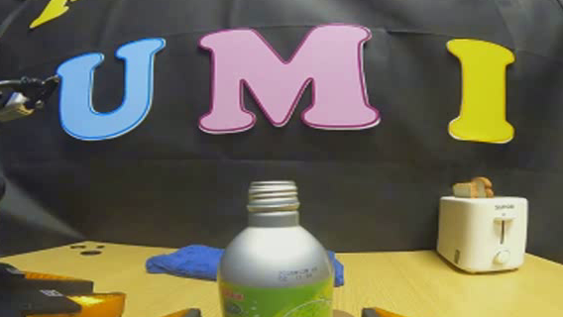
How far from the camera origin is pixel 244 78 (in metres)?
0.687

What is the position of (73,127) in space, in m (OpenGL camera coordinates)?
(-0.524, 0.109, -0.677)

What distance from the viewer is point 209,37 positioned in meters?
0.697

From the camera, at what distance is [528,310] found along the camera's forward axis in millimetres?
278

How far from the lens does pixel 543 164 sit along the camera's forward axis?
613mm

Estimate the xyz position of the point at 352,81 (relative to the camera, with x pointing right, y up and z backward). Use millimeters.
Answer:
(155, 195, -669)

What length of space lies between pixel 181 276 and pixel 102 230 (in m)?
0.337

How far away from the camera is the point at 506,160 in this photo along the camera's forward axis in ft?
2.060

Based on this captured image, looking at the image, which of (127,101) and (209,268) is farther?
(127,101)

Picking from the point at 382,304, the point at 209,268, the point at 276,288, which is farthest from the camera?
the point at 209,268

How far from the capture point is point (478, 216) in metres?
0.471

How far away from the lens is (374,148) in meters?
0.665

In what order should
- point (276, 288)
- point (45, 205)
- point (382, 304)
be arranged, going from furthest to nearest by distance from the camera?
1. point (45, 205)
2. point (382, 304)
3. point (276, 288)

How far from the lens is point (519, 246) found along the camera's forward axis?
1.450 ft

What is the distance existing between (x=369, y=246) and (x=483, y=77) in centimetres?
54.1

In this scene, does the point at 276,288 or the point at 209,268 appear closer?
the point at 276,288

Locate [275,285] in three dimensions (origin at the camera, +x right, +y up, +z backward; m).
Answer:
(-0.004, -0.079, -0.161)

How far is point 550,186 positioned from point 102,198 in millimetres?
1159

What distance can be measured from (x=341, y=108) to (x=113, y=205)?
0.599 meters

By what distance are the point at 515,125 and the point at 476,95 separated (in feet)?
0.455

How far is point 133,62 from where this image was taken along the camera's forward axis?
696 mm

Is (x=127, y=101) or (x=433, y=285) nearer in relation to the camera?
(x=433, y=285)

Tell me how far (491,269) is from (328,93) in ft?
1.714
